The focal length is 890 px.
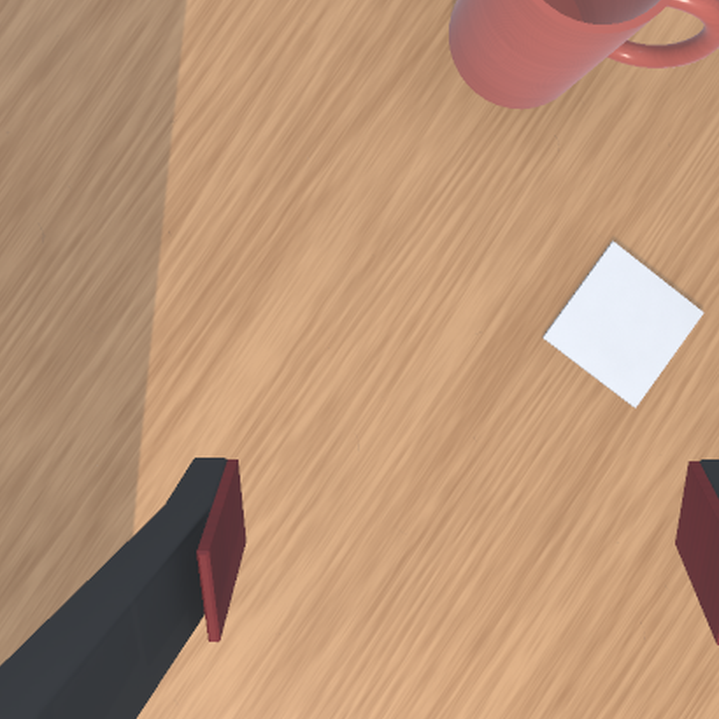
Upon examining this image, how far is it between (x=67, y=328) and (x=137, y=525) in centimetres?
9.4

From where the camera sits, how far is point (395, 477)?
416 millimetres

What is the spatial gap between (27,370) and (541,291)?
23.6 cm

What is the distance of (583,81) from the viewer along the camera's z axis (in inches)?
16.32

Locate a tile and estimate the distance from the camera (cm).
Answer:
[623, 325], 41.9 cm

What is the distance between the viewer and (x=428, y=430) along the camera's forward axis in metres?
0.416

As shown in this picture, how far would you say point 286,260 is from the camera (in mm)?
408

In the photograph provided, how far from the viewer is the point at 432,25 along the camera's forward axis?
408mm

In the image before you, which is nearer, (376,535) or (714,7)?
(714,7)

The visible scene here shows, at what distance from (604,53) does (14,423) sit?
0.961ft

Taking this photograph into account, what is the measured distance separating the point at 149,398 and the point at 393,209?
140 millimetres

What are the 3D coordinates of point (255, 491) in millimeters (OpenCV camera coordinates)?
(-48, 61, 412)

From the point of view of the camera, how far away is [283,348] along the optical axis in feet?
1.344

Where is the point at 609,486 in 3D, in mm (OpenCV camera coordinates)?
(120, 61, 424)

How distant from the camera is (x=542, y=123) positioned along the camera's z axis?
414mm

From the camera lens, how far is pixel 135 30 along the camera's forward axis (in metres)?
0.399
